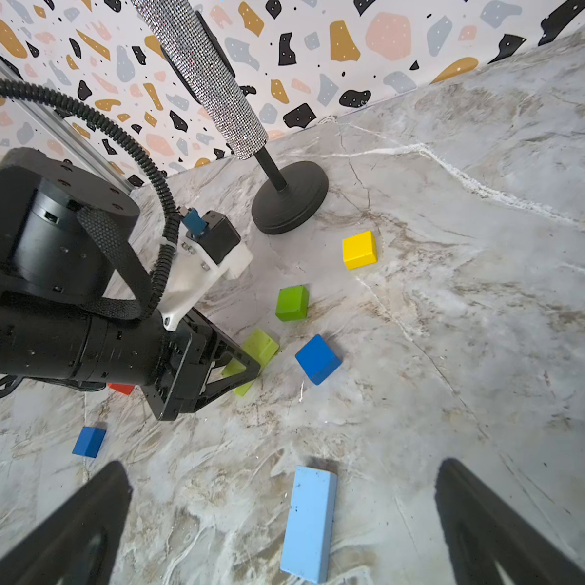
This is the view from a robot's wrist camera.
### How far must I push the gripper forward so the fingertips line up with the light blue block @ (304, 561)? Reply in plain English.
In the gripper's forward direction, the gap from the tips to the light blue block @ (304, 561) measures 5.4 cm.

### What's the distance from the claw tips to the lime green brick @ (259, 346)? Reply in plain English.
Right now, the lime green brick @ (259, 346) is 23.6 cm from the gripper tips.

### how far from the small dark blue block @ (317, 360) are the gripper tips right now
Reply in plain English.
Measured from the fingertips, the small dark blue block @ (317, 360) is 19.5 cm away.

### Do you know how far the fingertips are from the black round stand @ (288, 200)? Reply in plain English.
The separation between the fingertips and the black round stand @ (288, 200) measures 36.9 cm.

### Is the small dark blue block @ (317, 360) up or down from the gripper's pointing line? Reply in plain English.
To aim directly at the small dark blue block @ (317, 360), the end effector must shift, in its own frame, down.

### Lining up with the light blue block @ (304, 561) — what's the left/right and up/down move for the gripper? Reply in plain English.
To point right at the light blue block @ (304, 561), I need to shift 1.6 cm right and 15.7 cm down.

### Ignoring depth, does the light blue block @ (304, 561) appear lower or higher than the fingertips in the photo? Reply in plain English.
In the photo, the light blue block @ (304, 561) appears lower than the fingertips.

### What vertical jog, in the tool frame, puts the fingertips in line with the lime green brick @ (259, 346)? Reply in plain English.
For the arm to point straight at the lime green brick @ (259, 346), its up/down shift in the end effector's frame is 10.8 cm down.

